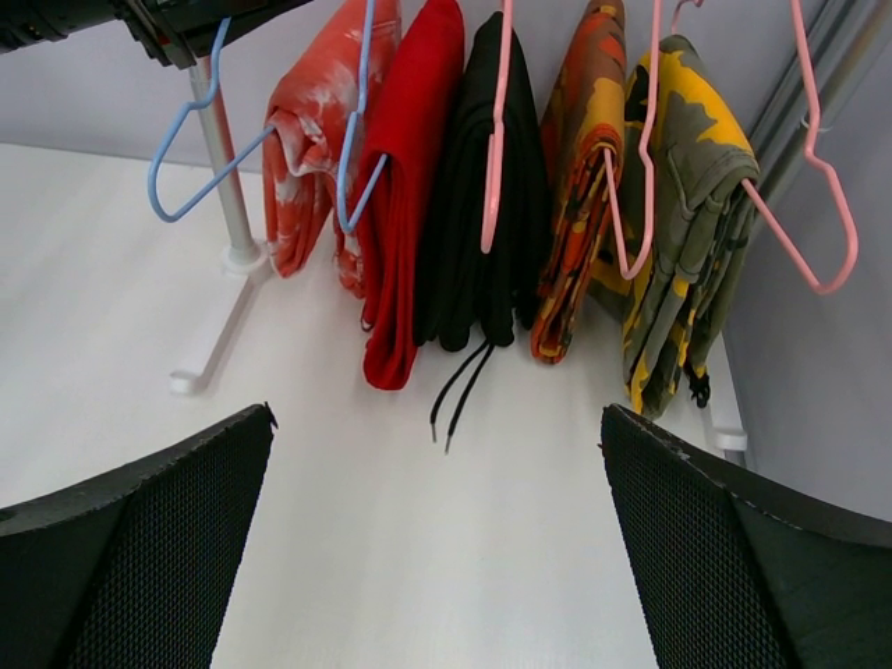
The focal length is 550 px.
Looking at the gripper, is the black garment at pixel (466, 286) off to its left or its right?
right
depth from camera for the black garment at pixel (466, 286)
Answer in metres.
0.485 metres
